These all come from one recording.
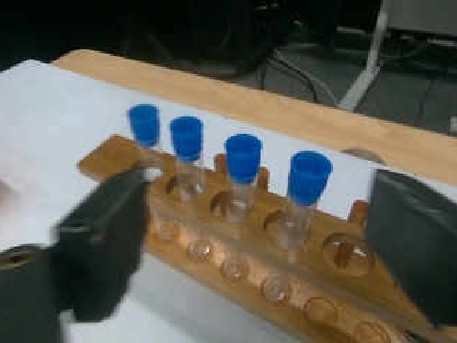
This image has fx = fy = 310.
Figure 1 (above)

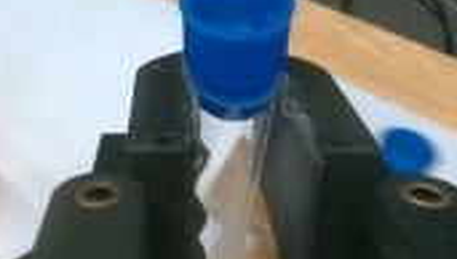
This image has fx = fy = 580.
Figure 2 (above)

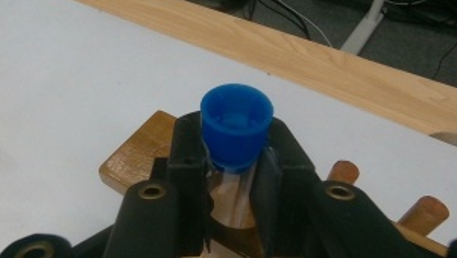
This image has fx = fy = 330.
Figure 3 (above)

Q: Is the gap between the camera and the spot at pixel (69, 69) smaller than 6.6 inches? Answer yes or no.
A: no
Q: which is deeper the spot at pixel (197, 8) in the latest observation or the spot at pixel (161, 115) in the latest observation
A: the spot at pixel (197, 8) in the latest observation
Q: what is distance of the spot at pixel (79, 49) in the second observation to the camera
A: 16 inches
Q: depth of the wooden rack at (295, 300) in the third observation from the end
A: 8 inches
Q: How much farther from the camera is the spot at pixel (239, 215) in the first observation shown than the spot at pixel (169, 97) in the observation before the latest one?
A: 3 inches
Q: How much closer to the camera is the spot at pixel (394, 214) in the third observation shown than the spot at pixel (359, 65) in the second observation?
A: 9 inches
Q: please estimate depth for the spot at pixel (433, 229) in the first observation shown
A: 3 inches
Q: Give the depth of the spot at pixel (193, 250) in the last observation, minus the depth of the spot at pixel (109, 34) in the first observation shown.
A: -54 inches
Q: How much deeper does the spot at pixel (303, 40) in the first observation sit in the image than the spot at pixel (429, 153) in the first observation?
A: 63 inches
